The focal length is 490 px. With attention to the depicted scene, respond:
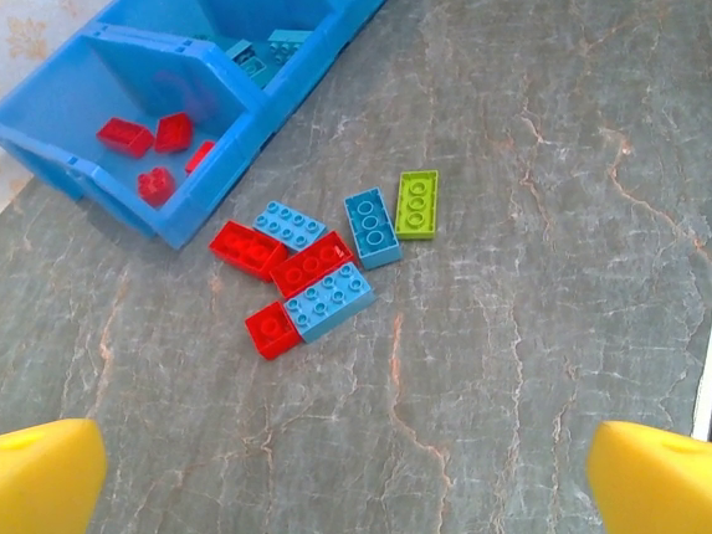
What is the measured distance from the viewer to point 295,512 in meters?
0.317

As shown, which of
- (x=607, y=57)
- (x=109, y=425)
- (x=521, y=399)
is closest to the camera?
(x=521, y=399)

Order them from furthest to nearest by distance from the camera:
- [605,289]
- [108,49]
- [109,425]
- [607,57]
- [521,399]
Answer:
[108,49] > [607,57] > [109,425] > [605,289] > [521,399]

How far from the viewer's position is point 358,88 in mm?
520

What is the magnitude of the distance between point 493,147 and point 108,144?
42.8 centimetres

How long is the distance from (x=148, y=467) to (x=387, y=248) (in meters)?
0.242

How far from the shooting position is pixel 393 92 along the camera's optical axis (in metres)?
0.503

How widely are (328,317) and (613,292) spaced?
7.88 inches

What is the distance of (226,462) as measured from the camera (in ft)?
1.131

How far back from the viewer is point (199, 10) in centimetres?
60.8

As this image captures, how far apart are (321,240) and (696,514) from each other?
0.342 meters

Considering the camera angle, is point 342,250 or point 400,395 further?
point 342,250

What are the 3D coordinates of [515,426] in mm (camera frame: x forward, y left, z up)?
(313, -101, -101)

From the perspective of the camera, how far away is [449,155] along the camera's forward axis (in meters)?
0.442

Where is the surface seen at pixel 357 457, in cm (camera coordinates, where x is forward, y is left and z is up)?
(32.6, -0.1, -12.7)

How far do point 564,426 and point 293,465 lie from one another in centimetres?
17.7

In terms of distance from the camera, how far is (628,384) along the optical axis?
0.310 metres

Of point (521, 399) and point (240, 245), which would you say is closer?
point (521, 399)

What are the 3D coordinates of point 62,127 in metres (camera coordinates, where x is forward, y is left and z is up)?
(0.521, 0.323, 0.154)

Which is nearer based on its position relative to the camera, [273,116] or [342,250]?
[342,250]

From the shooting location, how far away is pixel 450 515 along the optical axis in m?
0.296

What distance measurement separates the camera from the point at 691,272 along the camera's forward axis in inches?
13.24

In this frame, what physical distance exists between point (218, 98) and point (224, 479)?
1.107ft
